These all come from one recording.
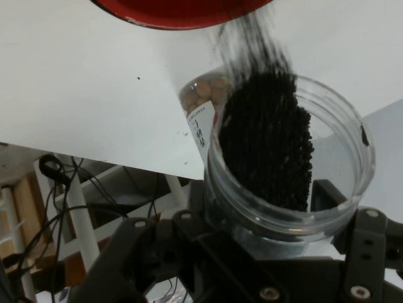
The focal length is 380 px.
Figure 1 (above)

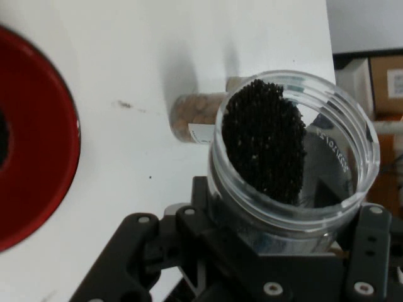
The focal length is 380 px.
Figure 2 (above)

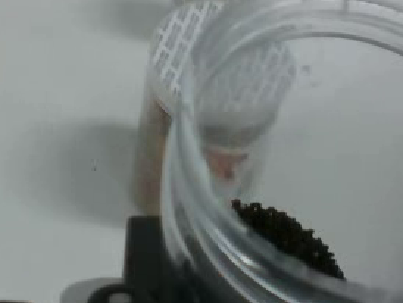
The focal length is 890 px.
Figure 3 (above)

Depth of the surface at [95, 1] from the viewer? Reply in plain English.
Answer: 21.7 inches or so.
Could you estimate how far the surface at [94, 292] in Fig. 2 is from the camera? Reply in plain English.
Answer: 3.9 inches.
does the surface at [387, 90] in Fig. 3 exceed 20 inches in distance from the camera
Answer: No.
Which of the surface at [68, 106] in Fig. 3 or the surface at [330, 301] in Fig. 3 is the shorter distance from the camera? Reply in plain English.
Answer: The nearer one is the surface at [330, 301] in Fig. 3.
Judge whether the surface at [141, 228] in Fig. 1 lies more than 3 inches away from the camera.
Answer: Yes.
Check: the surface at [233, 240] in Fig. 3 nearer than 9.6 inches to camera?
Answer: Yes.
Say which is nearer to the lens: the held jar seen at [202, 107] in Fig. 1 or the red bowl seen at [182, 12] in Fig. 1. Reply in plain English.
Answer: Pretty sure it's the red bowl.
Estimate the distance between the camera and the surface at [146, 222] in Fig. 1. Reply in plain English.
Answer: The camera is 5.5 inches from the surface at [146, 222] in Fig. 1.
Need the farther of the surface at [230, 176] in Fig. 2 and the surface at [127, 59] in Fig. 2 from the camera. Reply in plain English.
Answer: I think the surface at [127, 59] in Fig. 2.
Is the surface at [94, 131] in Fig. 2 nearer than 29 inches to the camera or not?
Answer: Yes.
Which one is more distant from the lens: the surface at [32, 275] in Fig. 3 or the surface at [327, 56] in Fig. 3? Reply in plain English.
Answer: Probably the surface at [32, 275] in Fig. 3.
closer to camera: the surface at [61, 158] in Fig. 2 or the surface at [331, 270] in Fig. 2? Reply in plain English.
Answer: Looks like the surface at [331, 270] in Fig. 2.
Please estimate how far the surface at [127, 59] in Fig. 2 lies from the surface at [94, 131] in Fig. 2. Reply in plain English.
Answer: That's roughly 3.4 inches.
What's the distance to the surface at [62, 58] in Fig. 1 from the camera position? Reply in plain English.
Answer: 12.0 inches from the camera.
